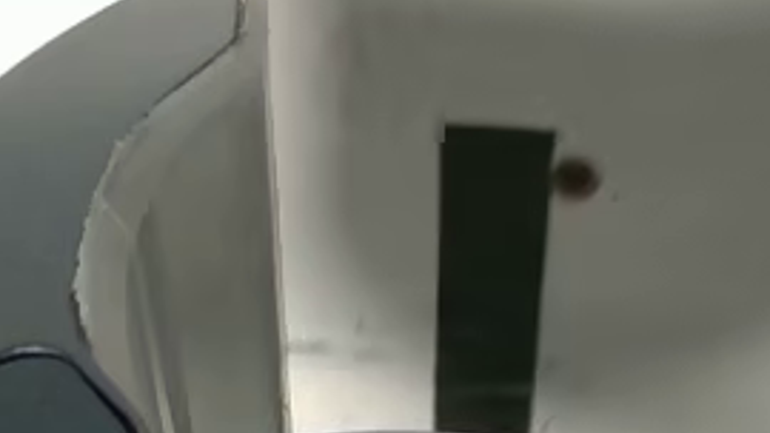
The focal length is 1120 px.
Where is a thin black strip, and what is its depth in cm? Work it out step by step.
Position in the image: (494, 169)
Edges: (440, 278), (539, 286)
Size in pixels = sqrt((539 - 440)**2 + (286 - 278)**2) = 99 px
Real size ~ 1.9 cm
Depth = focal length * real size / size in pixels = 1120 * 1.9 / 99 = 21.5 cm
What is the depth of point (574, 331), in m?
0.215
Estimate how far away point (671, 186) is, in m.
0.194
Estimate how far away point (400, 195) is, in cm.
20.7
